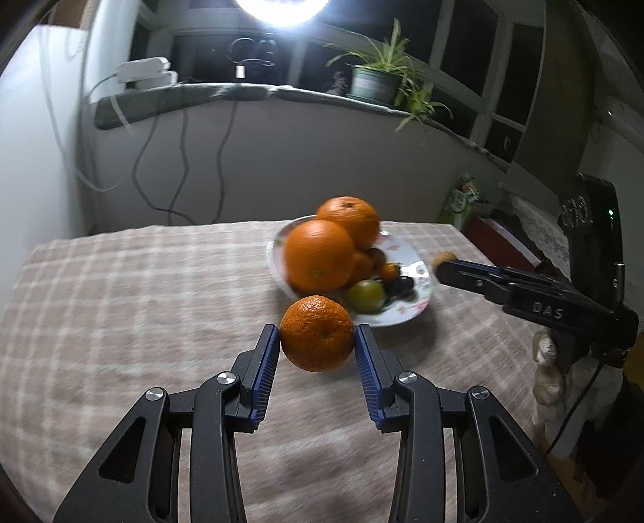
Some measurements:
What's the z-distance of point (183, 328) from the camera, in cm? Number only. 18.6
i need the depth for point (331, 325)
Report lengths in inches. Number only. 4.4
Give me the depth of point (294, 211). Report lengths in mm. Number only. 662
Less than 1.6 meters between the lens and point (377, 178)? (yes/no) yes
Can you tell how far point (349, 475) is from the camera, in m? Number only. 0.120
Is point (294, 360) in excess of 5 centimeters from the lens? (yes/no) yes
